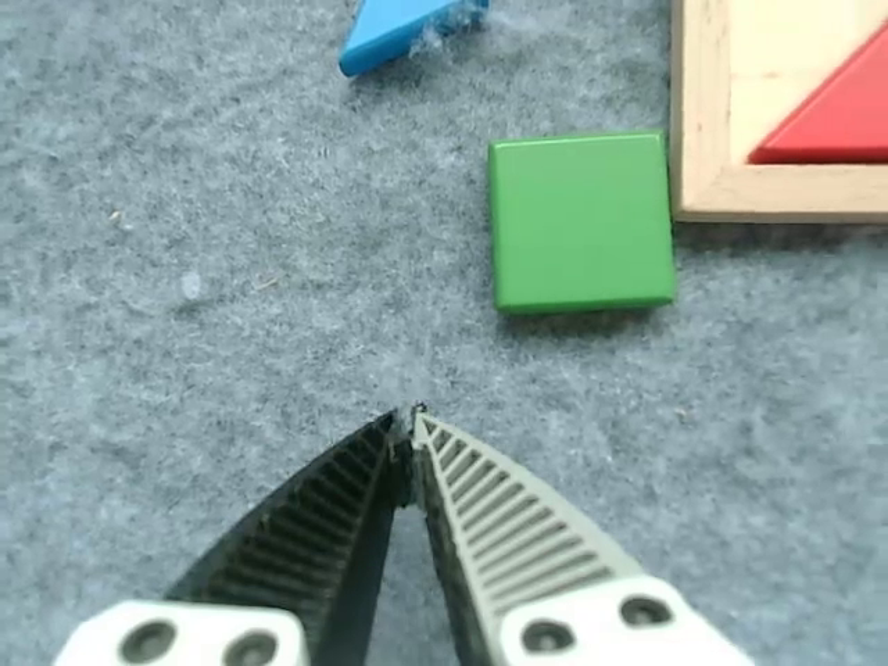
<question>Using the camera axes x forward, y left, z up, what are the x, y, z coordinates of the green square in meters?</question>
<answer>0.125, -0.028, 0.023</answer>
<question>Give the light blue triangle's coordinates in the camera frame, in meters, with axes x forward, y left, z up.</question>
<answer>0.131, 0.009, 0.064</answer>
